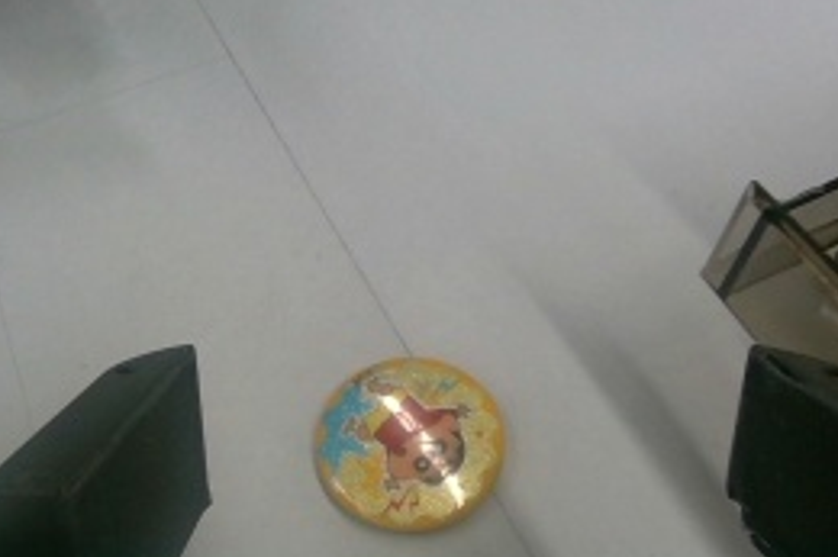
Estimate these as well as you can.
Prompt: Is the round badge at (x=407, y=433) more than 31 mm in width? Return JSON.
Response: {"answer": true}

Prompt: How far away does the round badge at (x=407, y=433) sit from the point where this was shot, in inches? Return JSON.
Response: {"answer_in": 6.4}

